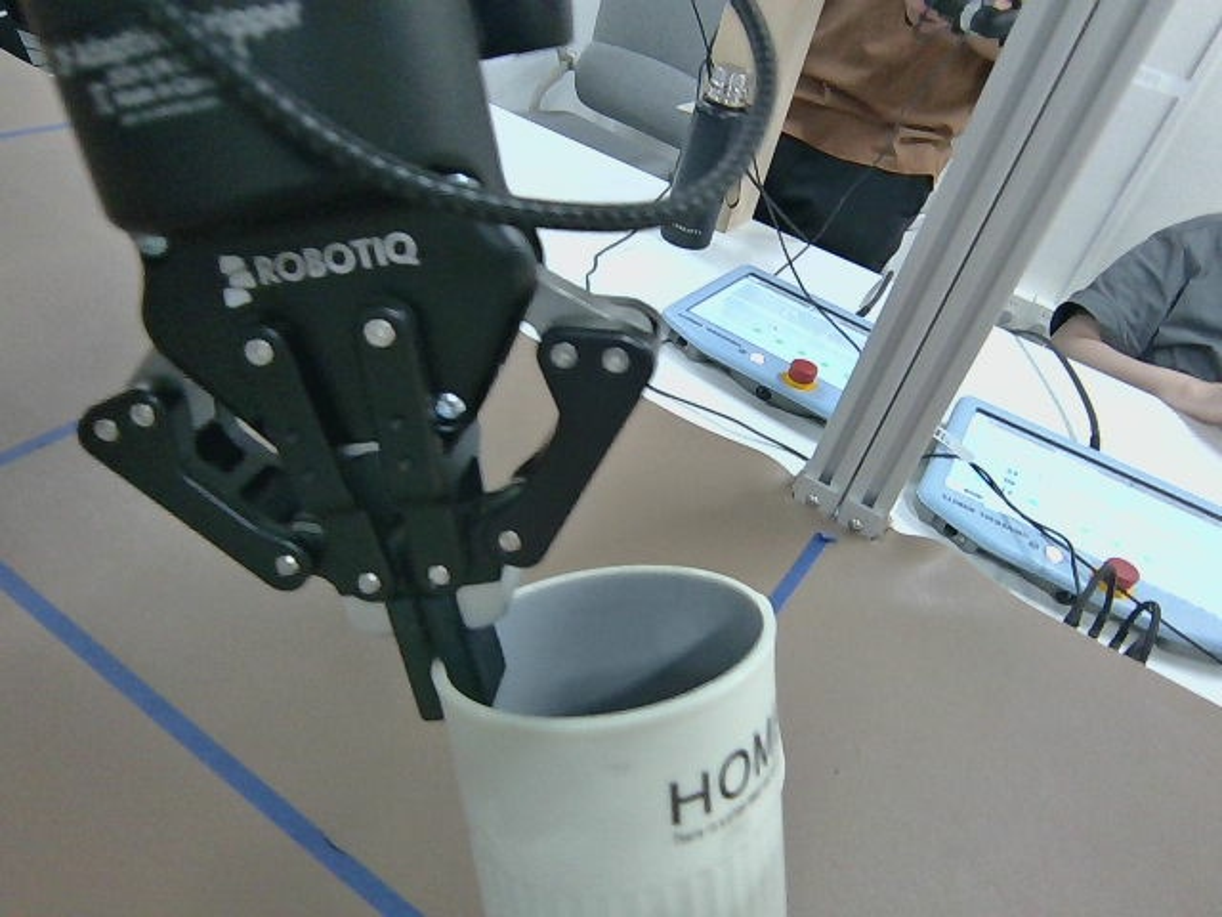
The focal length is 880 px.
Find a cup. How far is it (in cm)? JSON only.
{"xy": [621, 765], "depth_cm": 17.7}
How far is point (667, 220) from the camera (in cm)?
15.2
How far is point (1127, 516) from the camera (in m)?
0.841
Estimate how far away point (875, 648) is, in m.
0.531
